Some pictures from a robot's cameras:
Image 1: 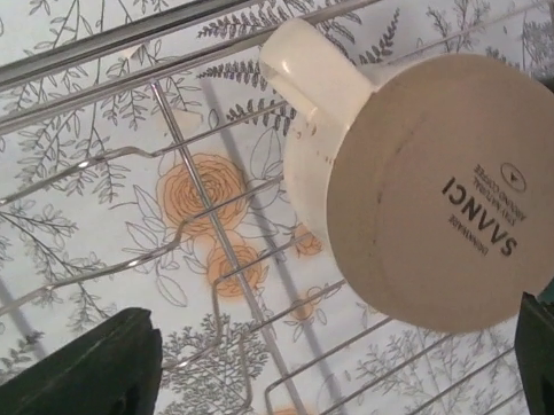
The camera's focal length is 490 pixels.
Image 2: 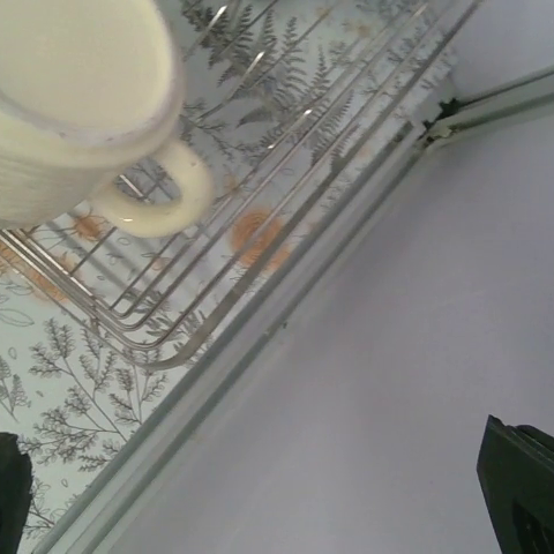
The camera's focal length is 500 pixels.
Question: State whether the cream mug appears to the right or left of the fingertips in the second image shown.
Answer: Left.

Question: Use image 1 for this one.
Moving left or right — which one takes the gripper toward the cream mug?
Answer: Right.

